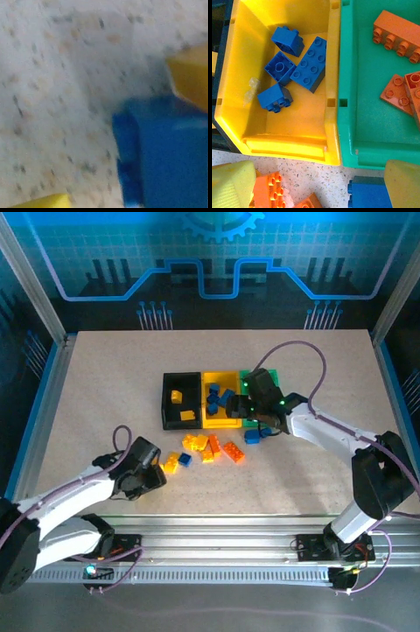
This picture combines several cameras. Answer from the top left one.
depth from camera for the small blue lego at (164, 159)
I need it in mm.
67
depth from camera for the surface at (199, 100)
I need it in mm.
73
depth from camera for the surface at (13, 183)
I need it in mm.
98
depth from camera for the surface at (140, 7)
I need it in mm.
87
